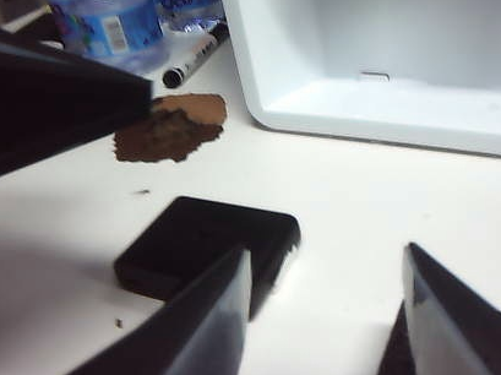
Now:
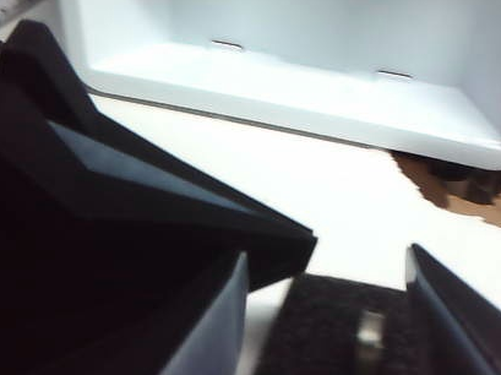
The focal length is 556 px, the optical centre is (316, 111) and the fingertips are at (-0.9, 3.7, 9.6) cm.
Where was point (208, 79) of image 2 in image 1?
[363, 109]
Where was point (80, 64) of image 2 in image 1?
[254, 107]
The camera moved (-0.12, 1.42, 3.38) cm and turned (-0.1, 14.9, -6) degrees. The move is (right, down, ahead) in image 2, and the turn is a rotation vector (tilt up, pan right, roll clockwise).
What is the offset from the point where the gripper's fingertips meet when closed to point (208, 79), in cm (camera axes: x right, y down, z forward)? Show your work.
Match in image 1: (363, 109)
Lens distortion: small
Without the rotation = (363, 109) rotated by (0.1, -14.9, 6) degrees = (218, 105)
Disparity in y = 105 - 79 = 26 px
Pixels from centre = 105 - 111 = -6 px
Depth = (focal length × move down - pixels from centre × move ahead) / disparity = (556 × 1.42 - (-6) × 3.38) / 26 = (789.52 - (-20.28)) / 26 = 809.8 / 26 = 31.1 cm
Right of the camera = (x - centre x) × depth / focal length = (208 - 316) × 31.1 / 556 = -6.0 cm
Down from the camera = (y - centre y) × depth / focal length = (79 - 111) × 31.1 / 556 = -1.8 cm
Offset = (right, down, depth) - fingertips = (-6.0, -1.8, 31.1) - (-0.9, 3.7, 9.6) = (-5.1, -5.5, 21.5) cm
If I closed now, would that point be between the fingertips? no
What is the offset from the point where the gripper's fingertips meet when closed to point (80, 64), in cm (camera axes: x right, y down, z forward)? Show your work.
Match in image 1: (254, 107)
Lens distortion: small
Without the rotation = (254, 107) rotated by (0.1, -14.9, 6) degrees = (101, 91)
Disparity in y = 91 - 64 = 27 px
Pixels from centre = 91 - 111 = -20 px
Depth = (focal length × move down - pixels from centre × move ahead) / disparity = (556 × 1.42 - (-20) × 3.38) / 27 = (789.52 - (-67.6)) / 27 = 857.12 / 27 = 31.7 cm
Right of the camera = (x - centre x) × depth / focal length = (80 - 316) × 31.7 / 556 = -13.5 cm
Down from the camera = (y - centre y) × depth / focal length = (64 - 111) × 31.7 / 556 = -2.7 cm
Offset = (right, down, depth) - fingertips = (-13.5, -2.7, 31.7) - (-0.9, 3.7, 9.6) = (-12.6, -6.4, 22.1) cm
If I closed now, would that point be between the fingertips? no
